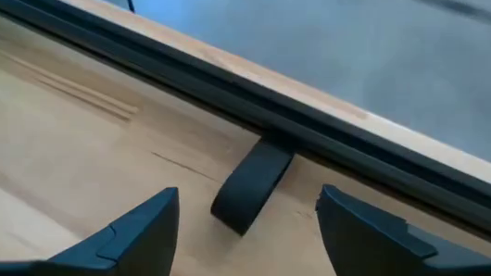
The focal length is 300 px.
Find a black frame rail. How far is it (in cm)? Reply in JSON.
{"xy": [475, 202], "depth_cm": 14.4}
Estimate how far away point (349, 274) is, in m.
0.083
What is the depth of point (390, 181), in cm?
15.2
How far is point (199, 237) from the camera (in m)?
0.156
